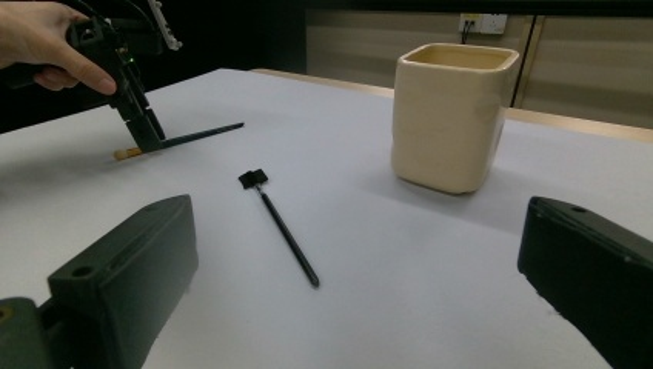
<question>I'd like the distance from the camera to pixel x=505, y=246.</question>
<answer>0.240 meters</answer>
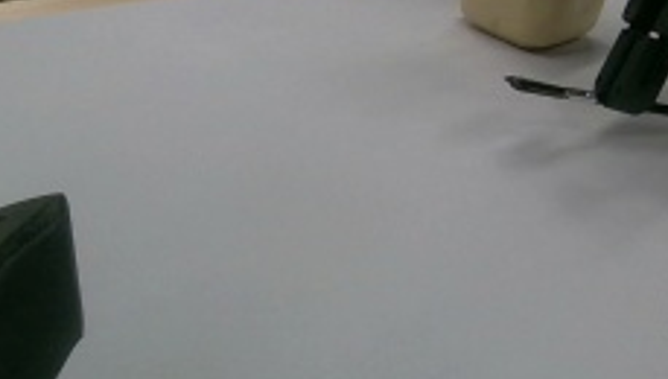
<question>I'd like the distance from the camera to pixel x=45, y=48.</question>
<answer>0.380 meters</answer>
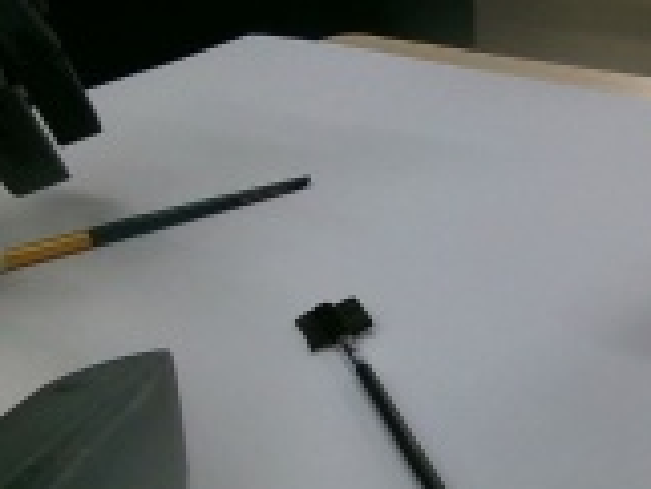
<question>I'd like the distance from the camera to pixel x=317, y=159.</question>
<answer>0.502 meters</answer>
